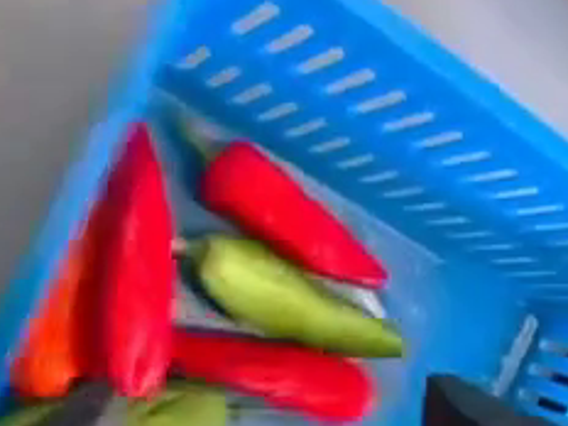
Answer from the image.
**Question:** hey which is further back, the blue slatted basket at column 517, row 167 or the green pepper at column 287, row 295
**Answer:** My answer is the green pepper.

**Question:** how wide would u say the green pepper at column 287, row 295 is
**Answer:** Around 0.6 inches, I'd say.

